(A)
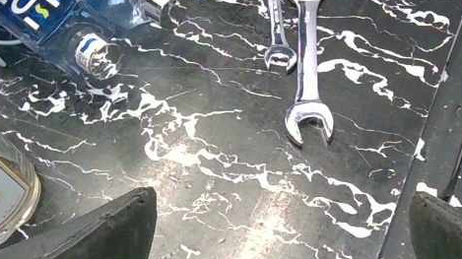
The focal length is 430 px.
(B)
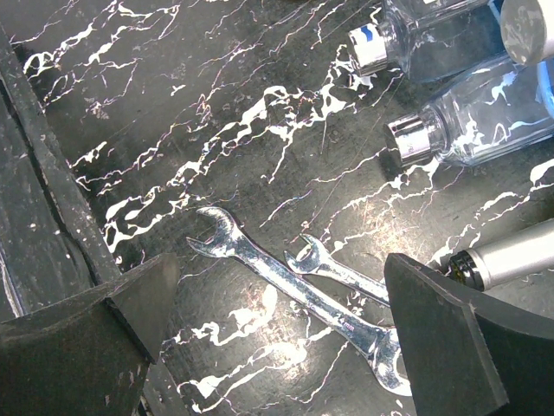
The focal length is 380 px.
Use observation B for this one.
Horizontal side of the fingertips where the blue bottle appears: right
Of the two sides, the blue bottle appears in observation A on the left.
